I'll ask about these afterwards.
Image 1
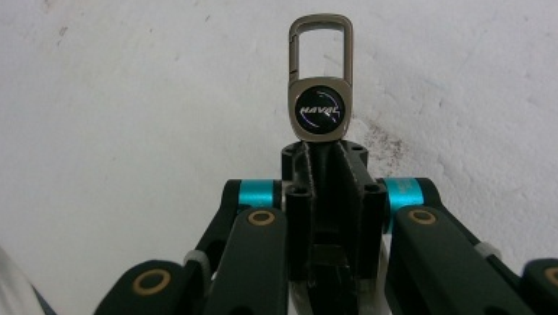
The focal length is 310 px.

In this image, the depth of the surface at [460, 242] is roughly 63 millimeters.
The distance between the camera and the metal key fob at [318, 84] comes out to 83 millimeters.
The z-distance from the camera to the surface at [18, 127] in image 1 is 249 millimeters.
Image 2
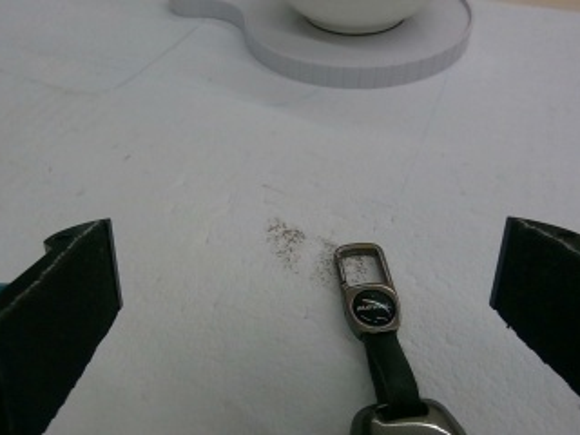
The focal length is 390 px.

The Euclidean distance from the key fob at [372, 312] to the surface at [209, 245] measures 78 millimeters.
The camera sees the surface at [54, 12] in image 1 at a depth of 249 millimeters.
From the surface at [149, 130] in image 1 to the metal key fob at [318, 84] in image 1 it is 158 millimeters.
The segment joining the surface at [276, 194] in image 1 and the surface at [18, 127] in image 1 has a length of 261 millimeters.
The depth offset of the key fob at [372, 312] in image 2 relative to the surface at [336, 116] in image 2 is -91 millimeters.
